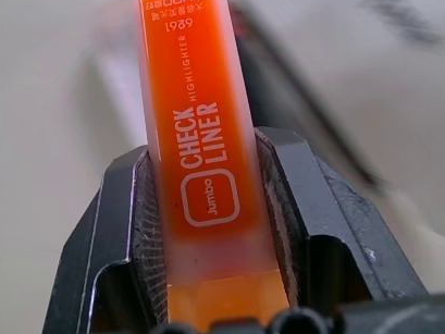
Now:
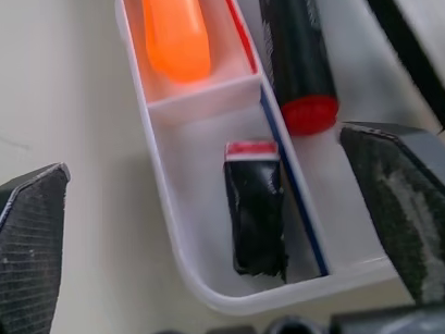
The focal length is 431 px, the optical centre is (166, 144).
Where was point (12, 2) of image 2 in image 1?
out of view
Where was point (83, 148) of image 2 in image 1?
hidden
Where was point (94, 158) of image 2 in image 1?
hidden
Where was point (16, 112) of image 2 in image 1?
[24, 230]
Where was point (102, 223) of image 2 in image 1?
hidden
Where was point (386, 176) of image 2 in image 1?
on the gripper
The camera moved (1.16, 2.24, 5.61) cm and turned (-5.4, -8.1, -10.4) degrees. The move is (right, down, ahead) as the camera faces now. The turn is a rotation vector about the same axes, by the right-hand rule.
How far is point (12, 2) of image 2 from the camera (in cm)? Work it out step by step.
Same point in image 1: out of view, so can't triangulate
Depth by eye: about 17.4 cm
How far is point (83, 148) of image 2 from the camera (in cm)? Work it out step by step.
Same point in image 1: hidden, so can't triangulate
Depth by eye: about 14.3 cm
